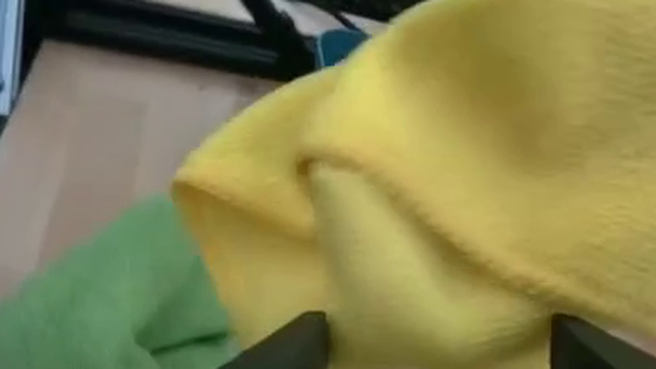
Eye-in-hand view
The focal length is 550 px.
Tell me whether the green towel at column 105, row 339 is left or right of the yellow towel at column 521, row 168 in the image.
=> Left
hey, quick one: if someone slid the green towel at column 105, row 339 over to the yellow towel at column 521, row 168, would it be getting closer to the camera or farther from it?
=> Closer
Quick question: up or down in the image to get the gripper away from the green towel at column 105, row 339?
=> Up
